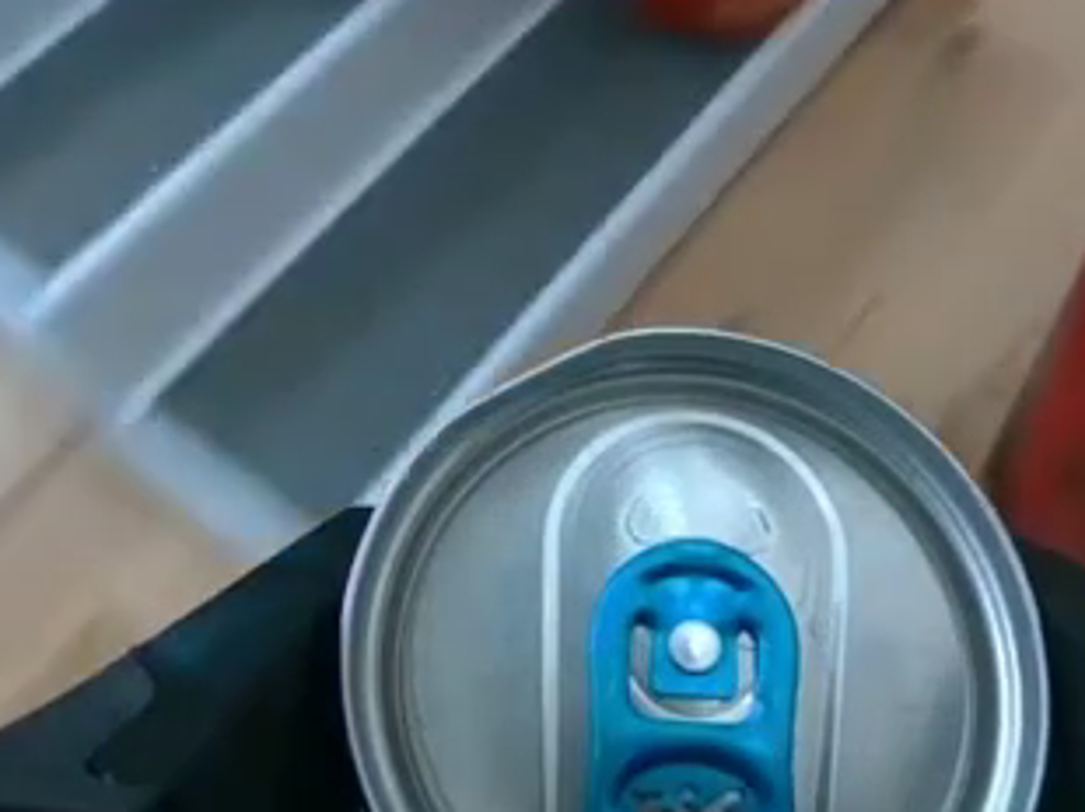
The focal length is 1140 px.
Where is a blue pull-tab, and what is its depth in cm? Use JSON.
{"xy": [694, 635], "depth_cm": 7.9}
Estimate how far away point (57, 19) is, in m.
0.31
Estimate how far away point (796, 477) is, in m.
0.09
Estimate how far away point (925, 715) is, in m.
0.08
